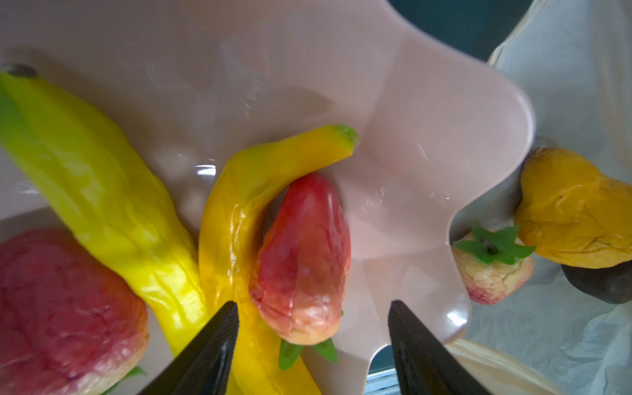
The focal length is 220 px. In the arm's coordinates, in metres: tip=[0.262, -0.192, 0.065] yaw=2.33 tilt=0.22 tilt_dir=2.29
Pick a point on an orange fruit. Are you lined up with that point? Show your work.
Orange fruit: at (574, 212)
Where the gripper would land: (311, 321)
Gap right in the picture ≈ 0.175 m
Gap up in the picture ≈ 0.014 m
Picture right, in the arm's axes = (cos(yaw), sin(yaw)) = (cos(2.33), sin(2.33)) = (-0.688, 0.725)
Picture up, in the arm's axes = (-sin(yaw), cos(yaw)) = (-0.725, -0.688)
Move = gap right × picture right + gap up × picture up = 0.175 × (-0.688, 0.725) + 0.014 × (-0.725, -0.688) = (-0.131, 0.117) m
Goal = tip + move = (0.262, -0.192) + (-0.131, 0.117) = (0.131, -0.075) m
Length of the move = √((-0.131)² + 0.117²) = 0.176 m
Lined up (within 0.02 m)? 0.176 ≥ 0.02, so no
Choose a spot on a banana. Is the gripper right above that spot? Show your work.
Banana: at (239, 212)
Where the gripper would land: (311, 321)
Gap right in the picture ≈ -0.024 m
Gap up in the picture ≈ 0.041 m
Picture right, in the arm's axes = (cos(yaw), sin(yaw)) = (cos(2.33), sin(2.33)) = (-0.688, 0.725)
Picture up, in the arm's axes = (-sin(yaw), cos(yaw)) = (-0.725, -0.688)
Move = gap right × picture right + gap up × picture up = -0.024 × (-0.688, 0.725) + 0.041 × (-0.725, -0.688) = (-0.013, -0.046) m
Goal = tip + move = (0.262, -0.192) + (-0.013, -0.046) = (0.249, -0.238) m
Length of the move = √((-0.013)² + (-0.046)²) = 0.048 m
Lined up (within 0.02 m)? 0.048 ≥ 0.02, so no
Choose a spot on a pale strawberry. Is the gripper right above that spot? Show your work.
Pale strawberry: at (492, 270)
Where the gripper would land: (311, 321)
Gap right in the picture ≈ 0.129 m
Gap up in the picture ≈ -0.022 m (as if seen from straight overhead; perspective puts the point's pixel above the landing spot)
Picture right, in the arm's axes = (cos(yaw), sin(yaw)) = (cos(2.33), sin(2.33)) = (-0.688, 0.725)
Picture up, in the arm's axes = (-sin(yaw), cos(yaw)) = (-0.725, -0.688)
Move = gap right × picture right + gap up × picture up = 0.129 × (-0.688, 0.725) + (-0.022) × (-0.725, -0.688) = (-0.073, 0.109) m
Goal = tip + move = (0.262, -0.192) + (-0.073, 0.109) = (0.189, -0.083) m
Length of the move = √((-0.073)² + 0.109²) = 0.131 m
Lined up (within 0.02 m)? 0.131 ≥ 0.02, so no
